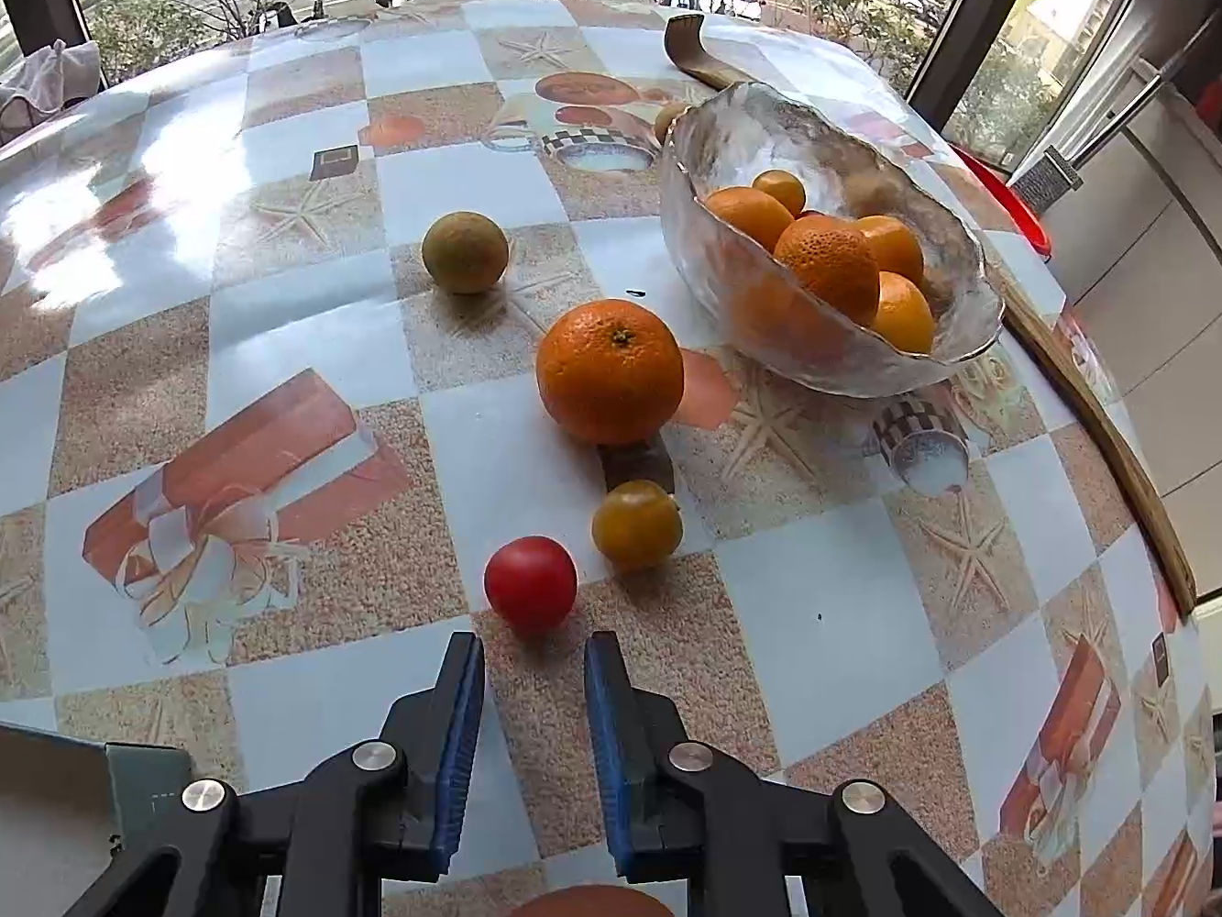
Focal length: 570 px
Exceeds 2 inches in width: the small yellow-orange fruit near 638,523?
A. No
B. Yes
A
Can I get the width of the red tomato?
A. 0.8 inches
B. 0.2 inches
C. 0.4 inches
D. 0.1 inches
A
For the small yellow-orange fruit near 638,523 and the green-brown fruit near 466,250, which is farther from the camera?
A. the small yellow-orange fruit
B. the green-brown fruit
B
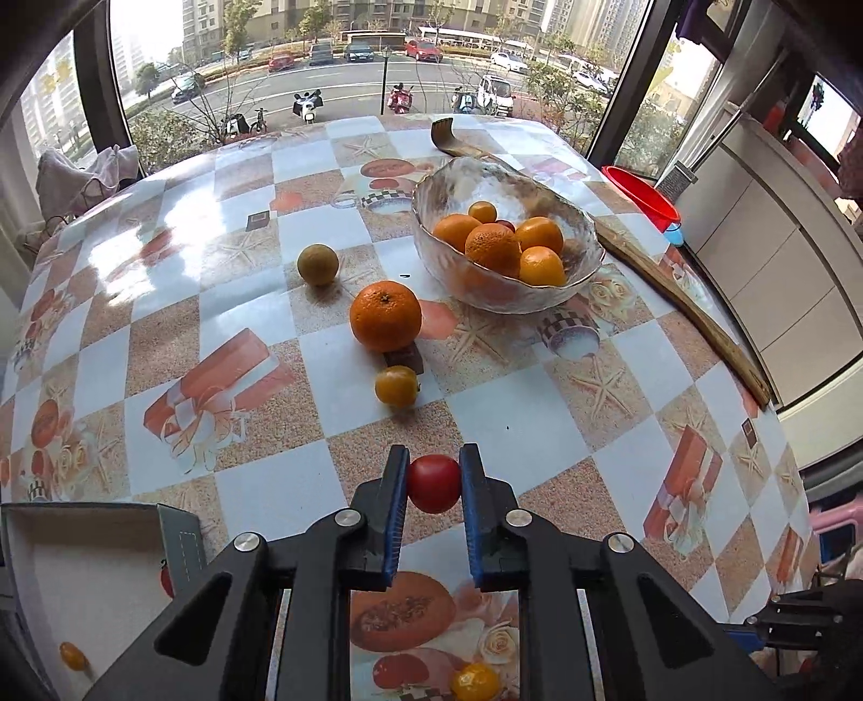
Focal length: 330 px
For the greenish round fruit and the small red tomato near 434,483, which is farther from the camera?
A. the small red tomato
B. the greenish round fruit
B
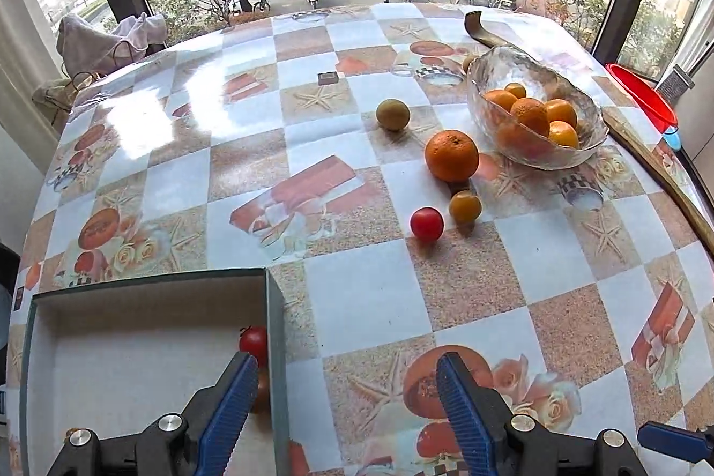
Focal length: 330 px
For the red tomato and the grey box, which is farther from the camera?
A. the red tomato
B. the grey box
A
